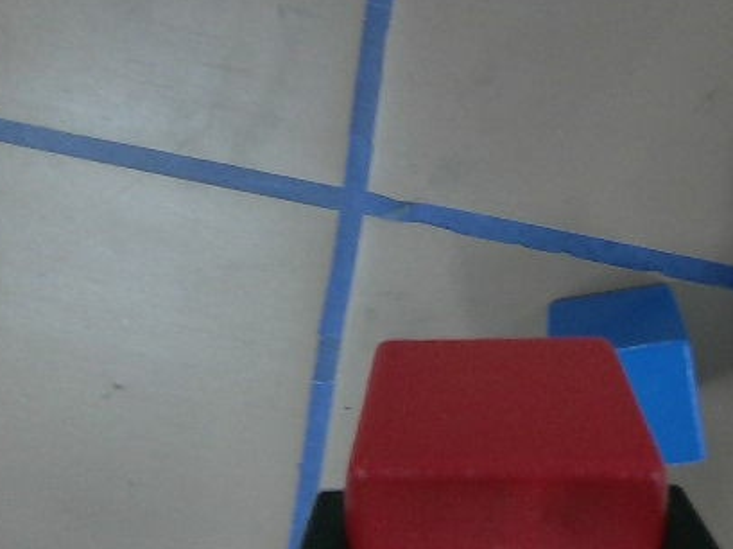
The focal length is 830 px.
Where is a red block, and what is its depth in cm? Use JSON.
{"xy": [506, 510], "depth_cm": 13.2}
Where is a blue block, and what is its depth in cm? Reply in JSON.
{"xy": [640, 322], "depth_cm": 29.9}
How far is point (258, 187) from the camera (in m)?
0.335
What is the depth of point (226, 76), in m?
0.321
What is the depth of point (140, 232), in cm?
34.8
